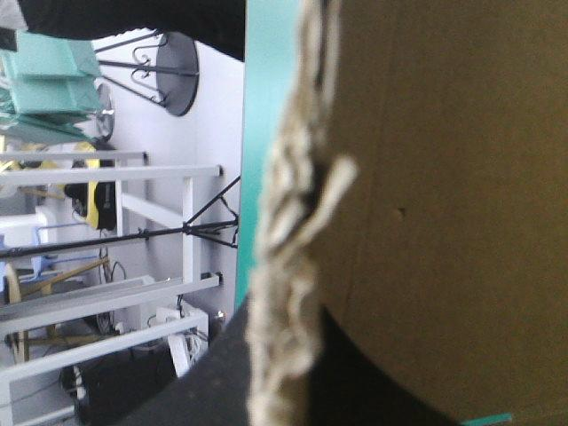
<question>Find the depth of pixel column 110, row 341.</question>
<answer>Around 179.0 cm.</answer>
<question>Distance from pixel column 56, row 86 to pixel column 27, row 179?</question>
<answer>Around 37.7 cm.</answer>
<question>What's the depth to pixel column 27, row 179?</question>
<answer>Around 149.2 cm.</answer>
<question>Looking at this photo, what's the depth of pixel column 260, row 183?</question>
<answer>Around 50.6 cm.</answer>
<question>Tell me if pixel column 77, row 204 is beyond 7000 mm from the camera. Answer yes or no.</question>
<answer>No.</answer>
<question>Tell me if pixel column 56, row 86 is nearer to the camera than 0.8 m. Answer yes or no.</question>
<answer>No.</answer>
